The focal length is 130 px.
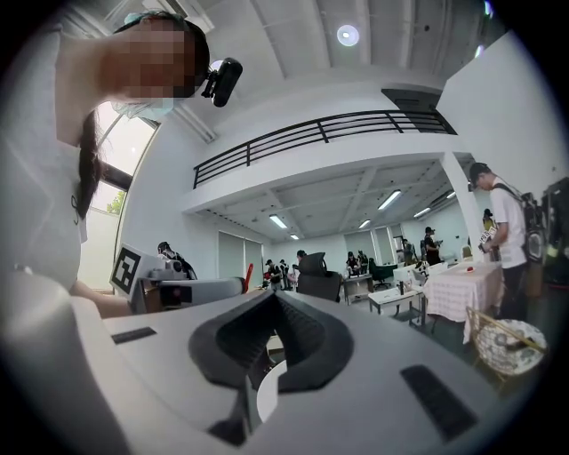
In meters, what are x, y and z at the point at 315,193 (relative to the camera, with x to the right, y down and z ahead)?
(0.756, -0.740, 2.867)

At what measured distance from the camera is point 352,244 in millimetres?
4198

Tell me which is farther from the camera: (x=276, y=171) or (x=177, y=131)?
(x=177, y=131)

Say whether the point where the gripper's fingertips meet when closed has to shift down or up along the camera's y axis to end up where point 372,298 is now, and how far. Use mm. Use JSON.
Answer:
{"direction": "down", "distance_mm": 849}

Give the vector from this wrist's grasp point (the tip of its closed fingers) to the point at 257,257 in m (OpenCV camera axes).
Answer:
(-0.821, 1.025, 4.538)

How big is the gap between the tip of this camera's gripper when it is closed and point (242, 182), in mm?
2186

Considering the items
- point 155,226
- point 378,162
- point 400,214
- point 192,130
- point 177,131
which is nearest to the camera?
point 378,162

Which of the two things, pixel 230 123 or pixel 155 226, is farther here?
pixel 230 123

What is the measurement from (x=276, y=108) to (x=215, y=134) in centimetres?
171.4

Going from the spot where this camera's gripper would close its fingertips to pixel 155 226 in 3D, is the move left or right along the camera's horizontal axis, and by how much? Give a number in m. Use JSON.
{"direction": "left", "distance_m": 2.136}

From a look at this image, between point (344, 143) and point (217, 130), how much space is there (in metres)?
3.157

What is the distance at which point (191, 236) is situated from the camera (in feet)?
8.325

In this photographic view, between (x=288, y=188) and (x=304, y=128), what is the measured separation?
1.229 m

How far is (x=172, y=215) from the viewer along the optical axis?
2.171 meters

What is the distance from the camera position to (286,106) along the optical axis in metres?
2.460

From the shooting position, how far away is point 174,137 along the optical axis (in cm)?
221.0

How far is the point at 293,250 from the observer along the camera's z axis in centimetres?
465.0

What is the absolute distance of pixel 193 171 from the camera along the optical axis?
9.037ft

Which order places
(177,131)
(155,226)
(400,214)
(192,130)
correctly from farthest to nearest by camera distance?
(400,214)
(192,130)
(177,131)
(155,226)

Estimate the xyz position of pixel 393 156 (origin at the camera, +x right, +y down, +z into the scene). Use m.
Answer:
(1.607, -1.001, 1.460)

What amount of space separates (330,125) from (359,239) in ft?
11.772

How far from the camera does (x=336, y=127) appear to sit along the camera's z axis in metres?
2.051

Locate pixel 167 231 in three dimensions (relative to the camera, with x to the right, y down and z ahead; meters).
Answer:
(-2.058, 0.086, 2.025)

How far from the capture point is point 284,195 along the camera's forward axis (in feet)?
9.492

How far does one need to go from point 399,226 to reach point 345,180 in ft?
12.756

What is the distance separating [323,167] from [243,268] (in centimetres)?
379.3
